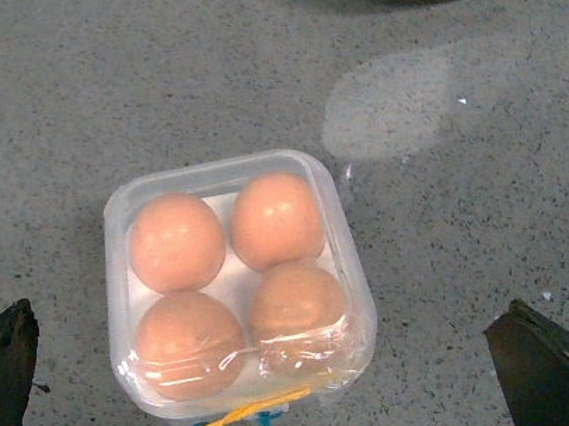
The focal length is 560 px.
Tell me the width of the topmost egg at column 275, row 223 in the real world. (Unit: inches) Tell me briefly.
It's about 1.4 inches across.
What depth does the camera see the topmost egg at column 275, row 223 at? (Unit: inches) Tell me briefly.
Estimated at 8.8 inches.
